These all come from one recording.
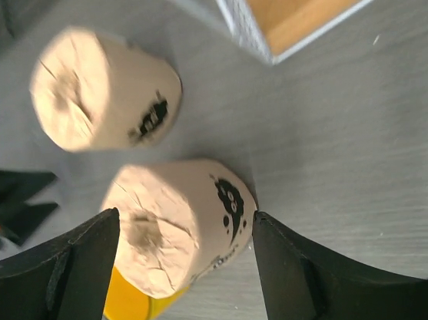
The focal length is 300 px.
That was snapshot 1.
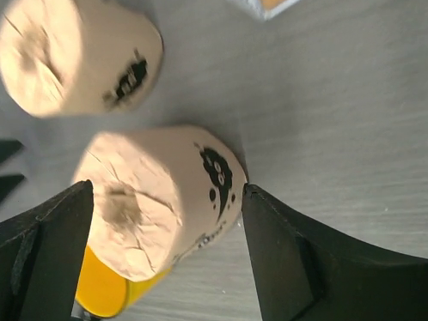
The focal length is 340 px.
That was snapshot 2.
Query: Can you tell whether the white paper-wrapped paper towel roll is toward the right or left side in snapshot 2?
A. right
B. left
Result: B. left
